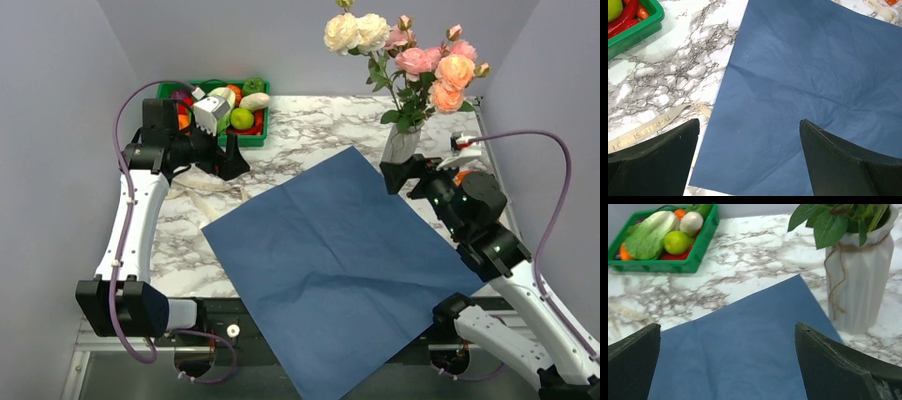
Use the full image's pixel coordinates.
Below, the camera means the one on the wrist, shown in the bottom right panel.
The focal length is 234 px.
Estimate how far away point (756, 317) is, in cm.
51.4
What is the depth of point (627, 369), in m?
0.103
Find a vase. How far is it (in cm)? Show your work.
Pixel: (859, 284)
Edges: (824, 263), (888, 272)
Span in pixels = sqrt((888 - 824)^2 + (272 - 263)^2) = 65 px
Actual span ≈ 8.2 cm
Depth = focal length * actual span / span in pixels = 234 * 8.2 / 65 = 29.5 cm
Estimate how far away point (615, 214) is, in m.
0.879
